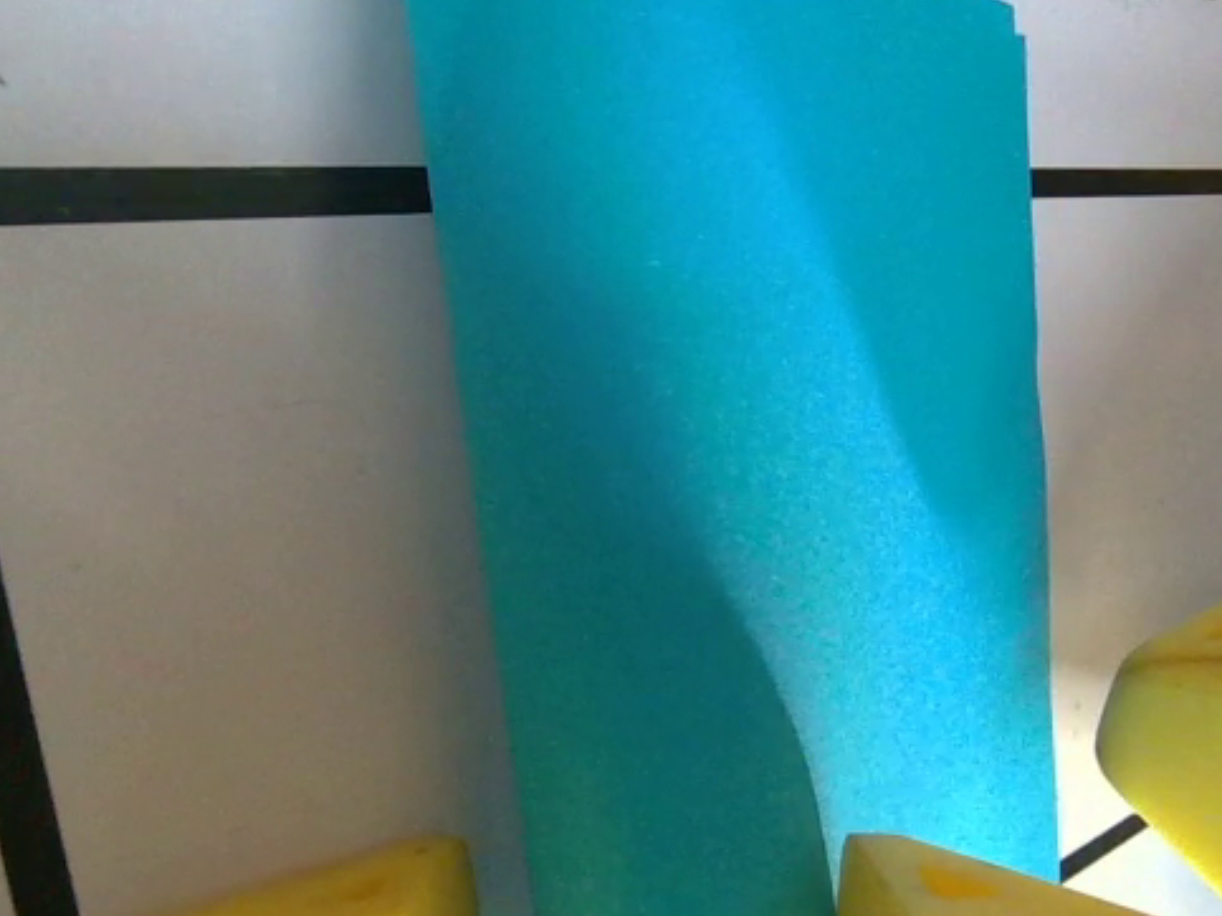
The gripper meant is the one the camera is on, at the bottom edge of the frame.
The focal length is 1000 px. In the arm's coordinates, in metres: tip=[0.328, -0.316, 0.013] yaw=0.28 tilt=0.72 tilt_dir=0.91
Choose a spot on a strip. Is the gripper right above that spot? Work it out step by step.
Strip: pixel (740, 537)
Going straight down, the gripper lands at: (644, 879)
Gap right in the image ≈ 0.012 m
Gap up in the image ≈ 0.032 m
Image right, in the arm's axes = (cos(yaw), sin(yaw)) = (cos(0.28), sin(0.28)) = (0.961, 0.276)
Image up, in the arm's axes = (-sin(yaw), cos(yaw)) = (-0.276, 0.961)
Move = gap right * image right + gap up * image up = 0.012 * (0.961, 0.276) + 0.032 * (-0.276, 0.961) = (0.003, 0.034) m
Goal = tip + move = (0.328, -0.316) + (0.003, 0.034) = (0.331, -0.282) m
Distance to move = sqrt(0.003^2 + 0.034^2) = 0.034 m
Lined up (within 0.02 m)? 0.034 >= 0.02, so no
